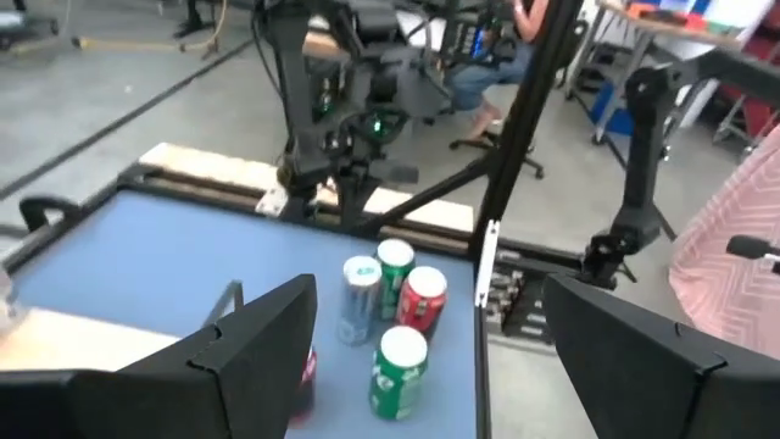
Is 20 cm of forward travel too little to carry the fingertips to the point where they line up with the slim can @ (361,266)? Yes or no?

Yes.

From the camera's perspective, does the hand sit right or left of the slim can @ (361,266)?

right

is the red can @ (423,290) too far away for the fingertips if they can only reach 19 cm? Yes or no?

Yes.

